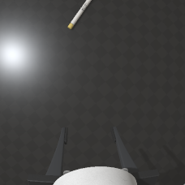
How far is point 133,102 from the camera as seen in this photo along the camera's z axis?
372 millimetres

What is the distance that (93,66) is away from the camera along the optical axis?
369mm

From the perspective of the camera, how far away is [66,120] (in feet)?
1.197

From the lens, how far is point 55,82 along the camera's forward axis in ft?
1.196

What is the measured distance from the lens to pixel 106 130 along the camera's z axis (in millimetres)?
368

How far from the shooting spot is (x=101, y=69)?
0.369 meters

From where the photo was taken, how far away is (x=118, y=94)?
1.215 feet
